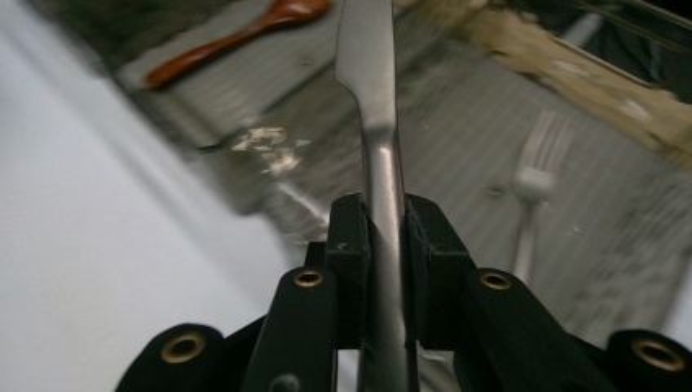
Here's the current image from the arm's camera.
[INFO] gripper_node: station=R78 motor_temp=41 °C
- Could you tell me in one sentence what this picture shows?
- A black gripper holds a metal knife over a grey ridged surface where a fork and a reddish-brown wooden spoon are lying, with a plain white area to the left.
- Estimate the distance between the camera and the fork located at <527, 190>. Measure in cm.
- 24.1 cm
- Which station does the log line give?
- The log line gives the station as R78.
- Distance from camera to point <178, 262>: does it exceed 30 cm? Write 1 for yes and 0 for no.
- 0
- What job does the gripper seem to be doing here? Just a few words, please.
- Handling a table knife
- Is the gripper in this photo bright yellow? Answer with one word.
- No
